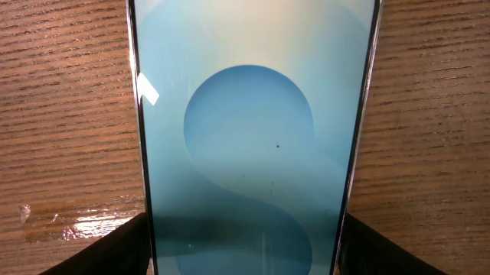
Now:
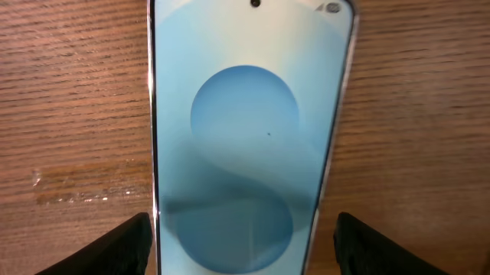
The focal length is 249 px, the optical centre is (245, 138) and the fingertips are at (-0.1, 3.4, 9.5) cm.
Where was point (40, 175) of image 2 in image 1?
[28, 211]
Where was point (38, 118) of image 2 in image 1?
[25, 151]
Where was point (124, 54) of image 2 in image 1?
[114, 82]
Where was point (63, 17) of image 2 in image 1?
[47, 44]
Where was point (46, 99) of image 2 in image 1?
[32, 132]
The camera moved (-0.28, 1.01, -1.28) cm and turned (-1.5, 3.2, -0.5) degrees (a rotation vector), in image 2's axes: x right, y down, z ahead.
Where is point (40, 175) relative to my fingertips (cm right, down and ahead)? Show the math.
Same point in image 1: (28, 211)
Lens distortion: small
Corrected for the turn = (28, 211) rotated by (1.5, -3.2, 0.5) degrees = (3, 206)
Shift in x = 3 - 40 = -37 px
Pixels from centre = 3 - 245 = -242 px
Depth = (focal length * move right - pixels from centre * move ahead) / shift = (249 * (-0.28) - (-242) * (-1.28)) / (-37) = (-69.72 - 309.76) / (-37) = -379.48 / (-37) = 10.3 cm
Right of the camera = (x - centre x) * depth / focal length = (40 - 245) * 10.3 / 249 = -8.5 cm
Down from the camera = (y - centre y) * depth / focal length = (175 - 138) * 10.3 / 249 = 1.5 cm
Offset = (right, down, depth) - fingertips = (-8.5, 1.5, 10.3) - (-0.1, 3.4, 9.5) = (-8.4, -1.9, 0.8) cm
Between the fingers? no
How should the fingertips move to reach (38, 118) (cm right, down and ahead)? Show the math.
Same point in image 1: (25, 151)
Lens distortion: small
Corrected for the turn = (25, 151) rotated by (1.5, -3.2, 0.5) degrees = (-1, 143)
Shift in x = -1 - 38 = -39 px
Pixels from centre = -1 - 245 = -246 px
Depth = (focal length * move right - pixels from centre * move ahead) / shift = (249 * (-0.28) - (-246) * (-1.28)) / (-39) = (-69.72 - 314.88) / (-39) = -384.6 / (-39) = 9.9 cm
Right of the camera = (x - centre x) * depth / focal length = (38 - 245) * 9.9 / 249 = -8.2 cm
Down from the camera = (y - centre y) * depth / focal length = (118 - 138) * 9.9 / 249 = -0.8 cm
Offset = (right, down, depth) - fingertips = (-8.2, -0.8, 9.9) - (-0.1, 3.4, 9.5) = (-8.1, -4.2, 0.4) cm
Between the fingers? no
